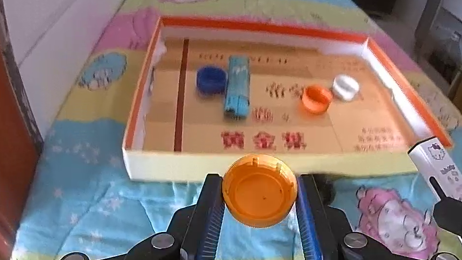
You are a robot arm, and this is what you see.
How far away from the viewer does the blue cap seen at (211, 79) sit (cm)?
About 30.4cm.

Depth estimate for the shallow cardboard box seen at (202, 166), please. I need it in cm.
About 21.1cm.

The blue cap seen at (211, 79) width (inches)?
About 1.2in.

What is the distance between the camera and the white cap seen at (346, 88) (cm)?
About 34.0cm.

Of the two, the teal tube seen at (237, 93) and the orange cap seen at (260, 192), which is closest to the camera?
The orange cap.

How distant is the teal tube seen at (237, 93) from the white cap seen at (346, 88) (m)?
About 0.131m.

